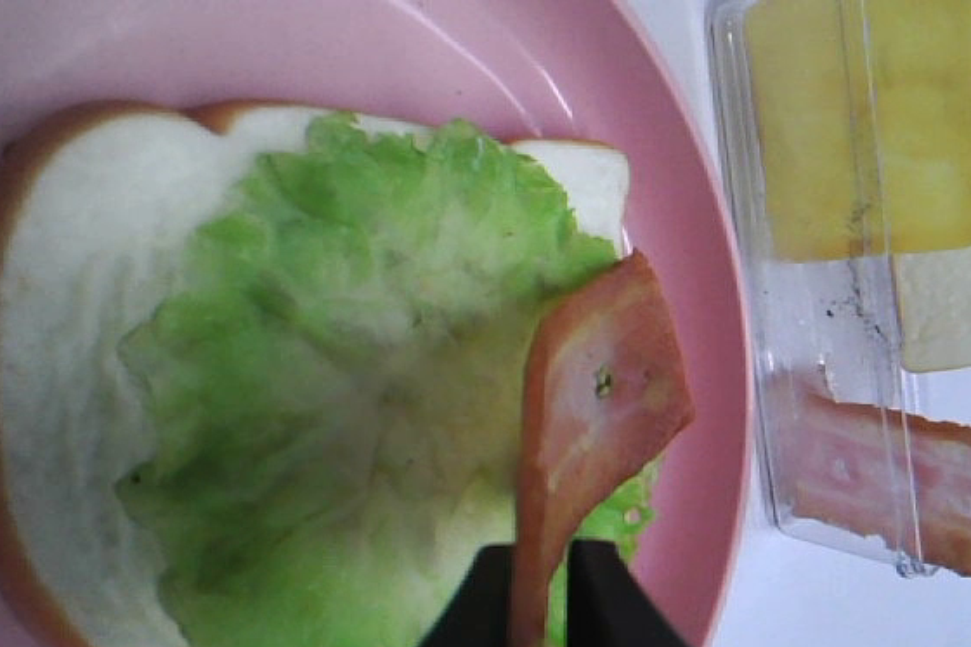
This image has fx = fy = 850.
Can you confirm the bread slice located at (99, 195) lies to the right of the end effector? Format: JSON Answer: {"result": false}
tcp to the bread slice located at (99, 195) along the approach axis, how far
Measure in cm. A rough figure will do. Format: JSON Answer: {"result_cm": 3}
